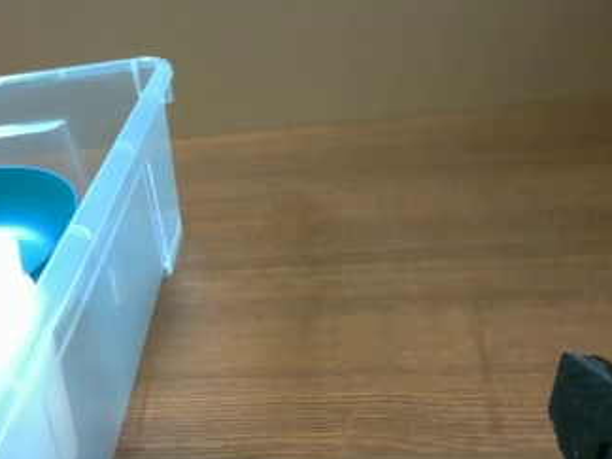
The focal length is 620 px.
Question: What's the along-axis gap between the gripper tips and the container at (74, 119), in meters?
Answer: 0.368 m

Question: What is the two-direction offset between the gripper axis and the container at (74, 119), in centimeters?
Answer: left by 15.8 cm / down by 10.0 cm

